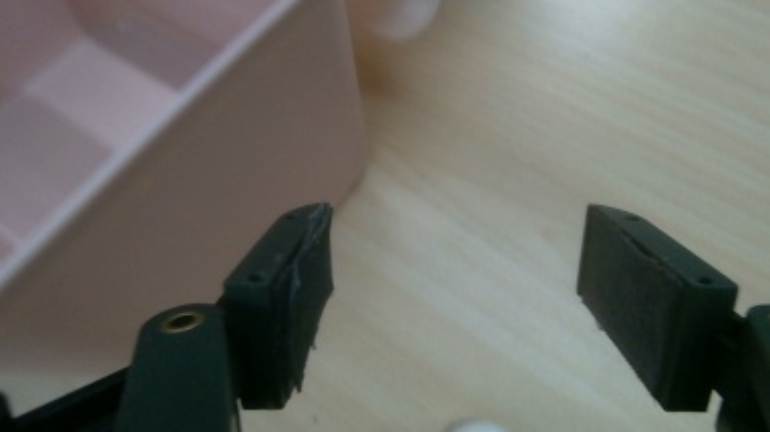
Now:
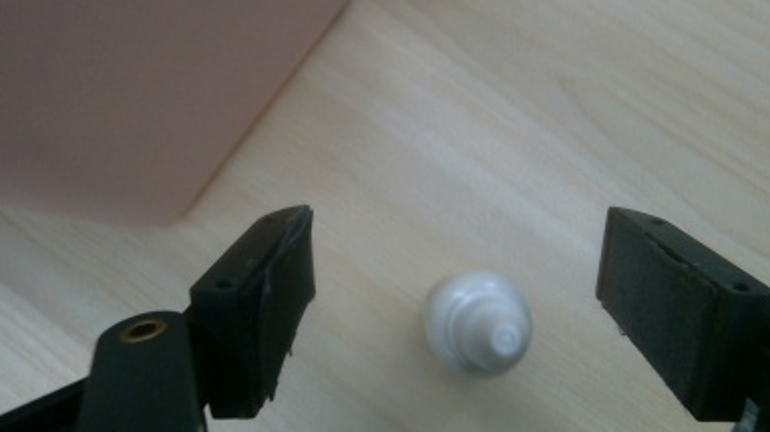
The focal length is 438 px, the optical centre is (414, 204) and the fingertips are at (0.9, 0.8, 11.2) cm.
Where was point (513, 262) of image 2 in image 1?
[515, 406]
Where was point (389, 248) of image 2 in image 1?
[399, 392]
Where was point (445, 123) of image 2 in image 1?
[447, 275]
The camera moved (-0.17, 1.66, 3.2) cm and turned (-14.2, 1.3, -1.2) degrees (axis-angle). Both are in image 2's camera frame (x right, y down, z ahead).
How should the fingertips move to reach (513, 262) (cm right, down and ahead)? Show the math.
Same point in image 1: (515, 406)
Lens distortion: small, but there's too little parallax to triangulate reliably
Depth ≈ 18.4 cm
Right of the camera = (x - centre x) · depth / focal length = (513 - 414) · 18.4 / 438 = 4.2 cm
Down from the camera = (y - centre y) · depth / focal length = (262 - 204) · 18.4 / 438 = 2.4 cm
From the fingertips = (right, down, depth) - fingertips = (4.2, 2.4, 18.4) - (0.9, 0.8, 11.2) = (3.3, 1.6, 7.2) cm
Between the fingers? no
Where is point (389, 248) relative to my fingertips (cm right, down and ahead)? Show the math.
Same point in image 1: (399, 392)
Lens distortion: small, but there's too little parallax to triangulate reliably
Depth ≈ 18.4 cm
Right of the camera = (x - centre x) · depth / focal length = (389 - 414) · 18.4 / 438 = -1.1 cm
Down from the camera = (y - centre y) · depth / focal length = (248 - 204) · 18.4 / 438 = 1.8 cm
From the fingertips = (right, down, depth) - fingertips = (-1.1, 1.8, 18.4) - (0.9, 0.8, 11.2) = (-2.0, 1.0, 7.2) cm
Between the fingers? no
